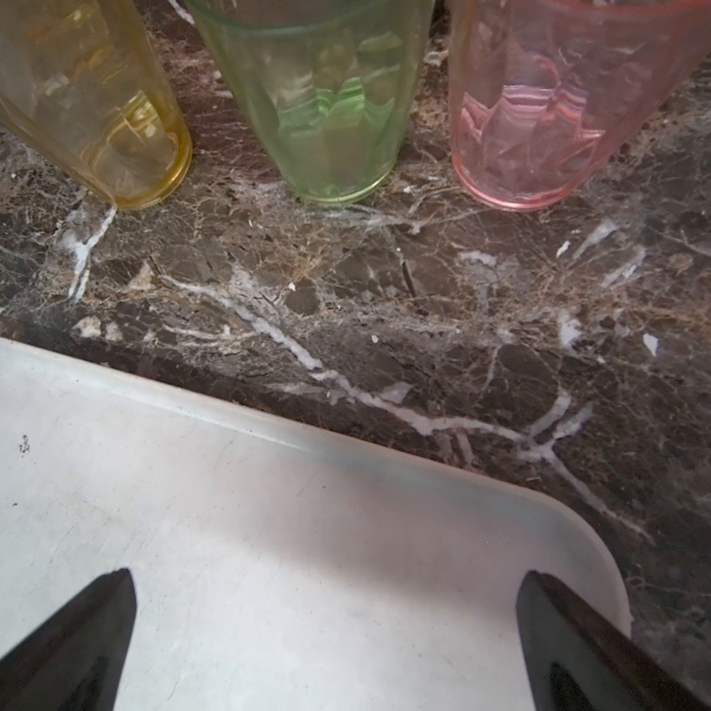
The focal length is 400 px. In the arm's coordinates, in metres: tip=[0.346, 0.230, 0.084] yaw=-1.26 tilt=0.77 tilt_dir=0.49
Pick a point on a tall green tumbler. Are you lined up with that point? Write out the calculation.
Tall green tumbler: pixel (322, 63)
Spot straight below the gripper: (348, 555)
Gap right in the image ≈ 0.004 m
Gap up in the image ≈ 0.134 m
Image right, in the arm's axes = (cos(yaw), sin(yaw)) = (cos(-1.26), sin(-1.26)) = (0.306, -0.952)
Image up, in the arm's axes = (-sin(yaw), cos(yaw)) = (0.952, 0.306)
Move = gap right · image right + gap up · image up = 0.004 · (0.306, -0.952) + 0.134 · (0.952, 0.306) = (0.129, 0.037) m
New position = tip + move = (0.346, 0.230) + (0.129, 0.037) = (0.475, 0.267) m
Distance to move = √(0.129² + 0.037²) = 0.134 m
Lined up (within 0.02 m)? 0.134 ≥ 0.02, so no
